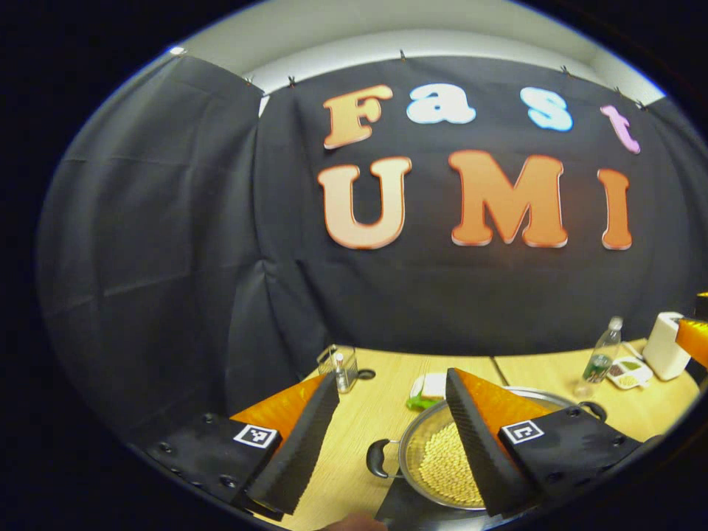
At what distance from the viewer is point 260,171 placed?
33.11 inches

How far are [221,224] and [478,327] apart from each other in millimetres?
920

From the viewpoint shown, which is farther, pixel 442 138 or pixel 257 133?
pixel 257 133

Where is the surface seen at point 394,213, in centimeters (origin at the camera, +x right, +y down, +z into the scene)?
(12.0, -18.1, 69.8)

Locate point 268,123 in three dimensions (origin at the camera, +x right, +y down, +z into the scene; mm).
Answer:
(-398, -696, 807)

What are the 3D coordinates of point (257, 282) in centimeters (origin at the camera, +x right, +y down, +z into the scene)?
(-36.1, 7.1, 82.2)

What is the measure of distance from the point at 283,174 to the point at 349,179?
0.981 ft

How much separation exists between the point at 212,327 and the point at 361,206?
2.149ft

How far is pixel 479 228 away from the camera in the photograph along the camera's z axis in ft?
1.97

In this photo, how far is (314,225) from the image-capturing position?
0.85 m

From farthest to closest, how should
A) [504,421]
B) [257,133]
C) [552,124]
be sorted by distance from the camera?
[257,133]
[552,124]
[504,421]

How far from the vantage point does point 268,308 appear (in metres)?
0.85

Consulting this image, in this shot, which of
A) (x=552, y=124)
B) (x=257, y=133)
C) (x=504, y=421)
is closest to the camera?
(x=504, y=421)

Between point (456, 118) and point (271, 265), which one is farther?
point (271, 265)

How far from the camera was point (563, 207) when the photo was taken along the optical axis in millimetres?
468

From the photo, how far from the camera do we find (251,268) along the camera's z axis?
807 mm

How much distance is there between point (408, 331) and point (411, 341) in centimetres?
4.4

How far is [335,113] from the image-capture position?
72.0 cm

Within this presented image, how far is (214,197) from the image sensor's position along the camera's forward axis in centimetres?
66.4

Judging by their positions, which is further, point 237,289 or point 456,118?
point 237,289

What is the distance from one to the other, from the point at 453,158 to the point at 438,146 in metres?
0.07

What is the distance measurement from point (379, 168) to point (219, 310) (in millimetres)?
716

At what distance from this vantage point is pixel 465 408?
8.3cm
